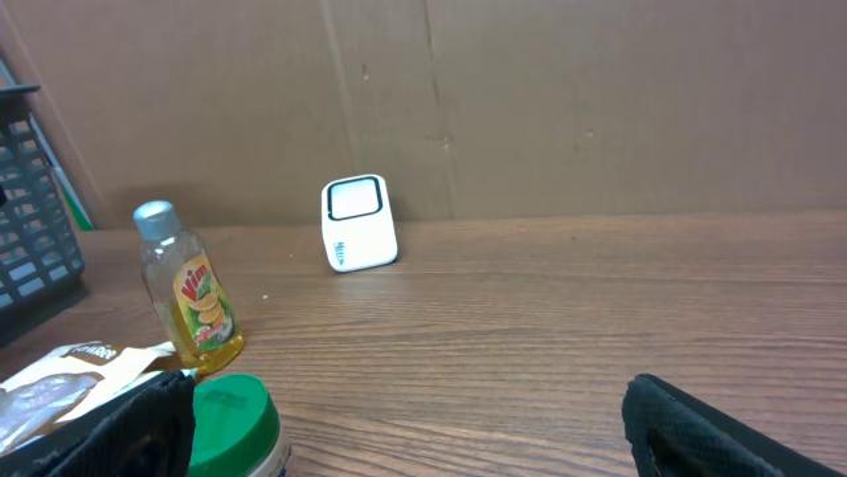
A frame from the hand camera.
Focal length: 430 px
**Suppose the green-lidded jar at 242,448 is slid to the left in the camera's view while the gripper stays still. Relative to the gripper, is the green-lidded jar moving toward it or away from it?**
Away from it

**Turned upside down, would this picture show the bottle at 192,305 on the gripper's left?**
No

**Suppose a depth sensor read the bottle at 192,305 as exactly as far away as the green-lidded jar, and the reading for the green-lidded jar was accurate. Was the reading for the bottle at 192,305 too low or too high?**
Too low

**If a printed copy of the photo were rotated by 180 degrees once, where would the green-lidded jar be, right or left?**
Right

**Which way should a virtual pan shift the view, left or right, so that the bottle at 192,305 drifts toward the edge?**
Right

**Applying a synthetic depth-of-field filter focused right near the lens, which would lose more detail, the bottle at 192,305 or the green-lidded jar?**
The bottle

